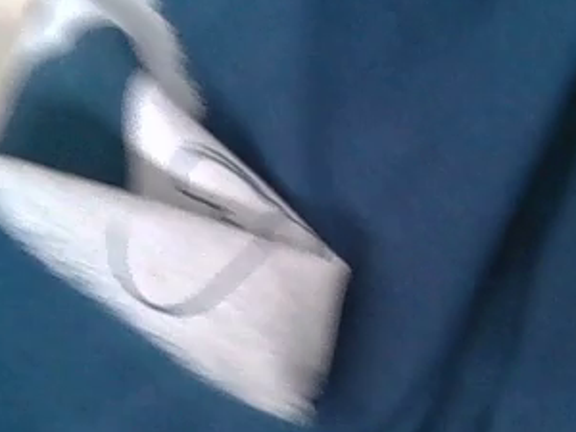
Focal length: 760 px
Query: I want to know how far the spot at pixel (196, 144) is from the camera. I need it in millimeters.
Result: Along the camera's viewing axis, the spot at pixel (196, 144) is 198 mm out.
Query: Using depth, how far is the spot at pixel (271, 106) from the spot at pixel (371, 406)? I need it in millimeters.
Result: Taking depth into account, the spot at pixel (271, 106) and the spot at pixel (371, 406) are 81 mm apart.
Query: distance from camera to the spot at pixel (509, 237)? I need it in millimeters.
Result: Looking through the camera, the spot at pixel (509, 237) is about 185 mm away.
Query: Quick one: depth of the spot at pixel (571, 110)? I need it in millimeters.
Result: Measured from the camera, the spot at pixel (571, 110) is 186 mm away.
